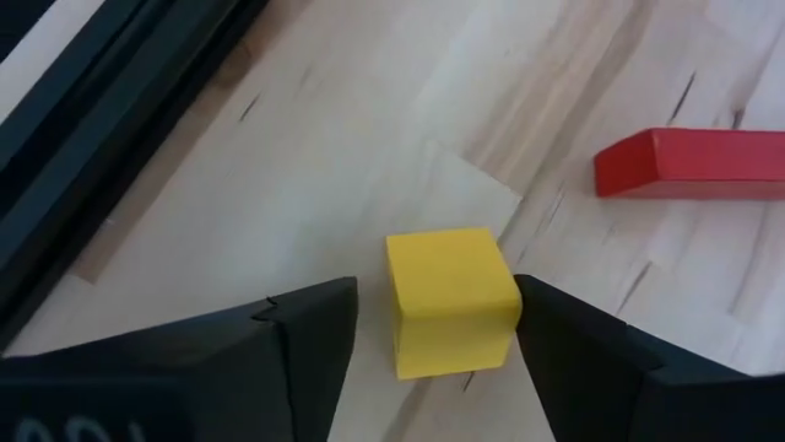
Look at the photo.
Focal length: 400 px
Q1. Work out how far the yellow cube is from the camera's viewpoint.
A1. 9.1 cm

